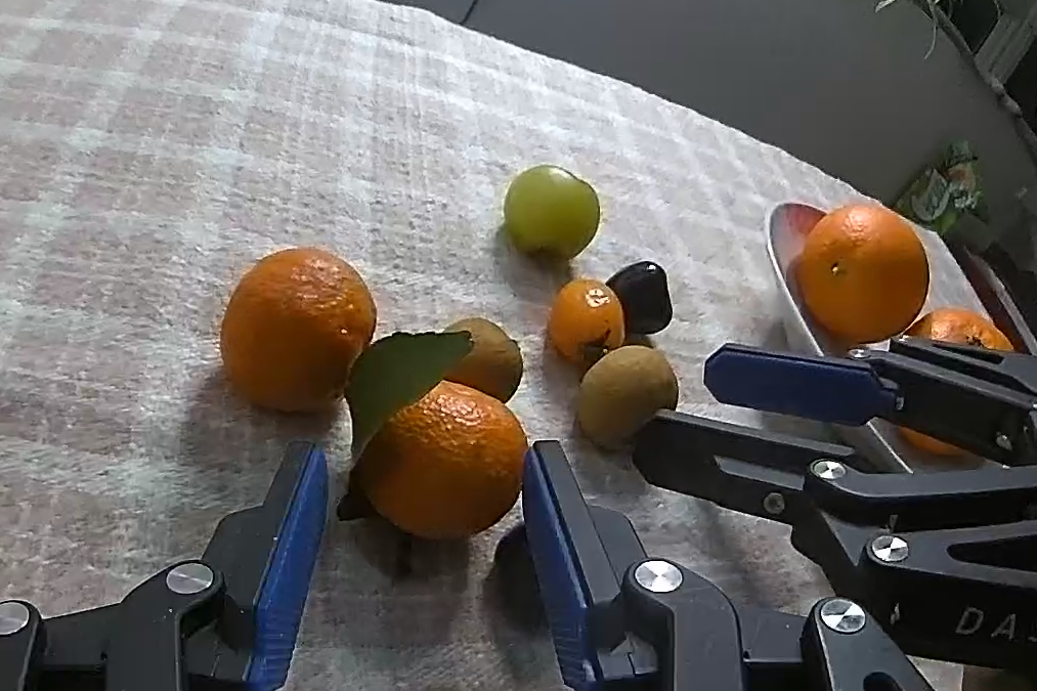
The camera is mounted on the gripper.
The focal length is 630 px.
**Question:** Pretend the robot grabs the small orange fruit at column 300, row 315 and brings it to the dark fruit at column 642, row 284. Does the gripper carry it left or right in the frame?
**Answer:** Right

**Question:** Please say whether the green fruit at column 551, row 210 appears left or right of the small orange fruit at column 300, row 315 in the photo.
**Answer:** Right

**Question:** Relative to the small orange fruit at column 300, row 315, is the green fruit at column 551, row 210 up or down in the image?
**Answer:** Up

